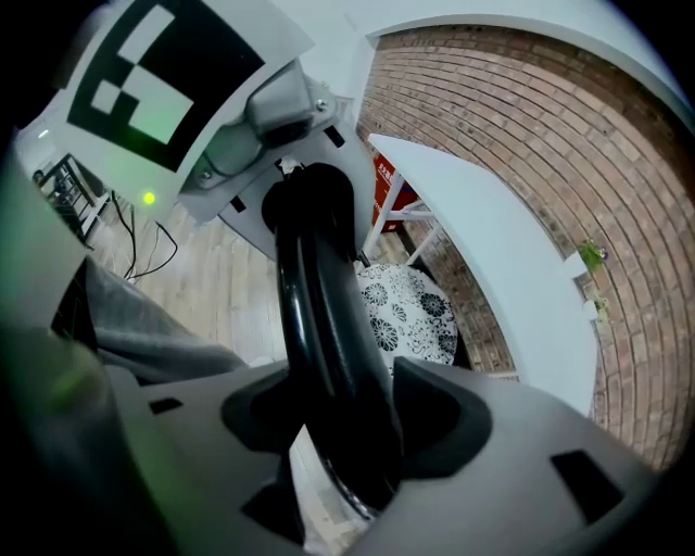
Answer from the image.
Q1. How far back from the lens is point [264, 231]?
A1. Approx. 0.114 metres.

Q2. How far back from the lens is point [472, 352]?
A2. Approx. 0.775 metres.

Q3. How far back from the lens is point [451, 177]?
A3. Approx. 0.311 metres.

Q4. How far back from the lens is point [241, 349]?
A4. Approx. 0.693 metres.

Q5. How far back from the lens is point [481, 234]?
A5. Approx. 0.218 metres.

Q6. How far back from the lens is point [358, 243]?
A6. Approx. 0.161 metres.

